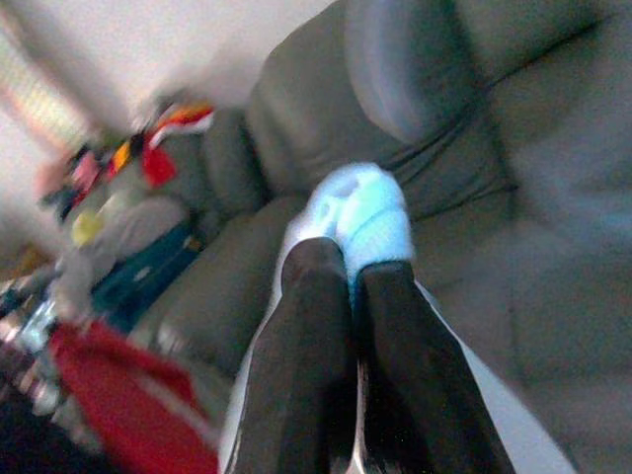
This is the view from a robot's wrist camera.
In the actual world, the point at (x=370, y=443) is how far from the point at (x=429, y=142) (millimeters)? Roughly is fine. 887 mm
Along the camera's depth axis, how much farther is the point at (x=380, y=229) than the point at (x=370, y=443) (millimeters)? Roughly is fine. 21 mm
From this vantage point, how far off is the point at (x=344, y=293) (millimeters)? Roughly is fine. 73 mm
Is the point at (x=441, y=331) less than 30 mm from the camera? No
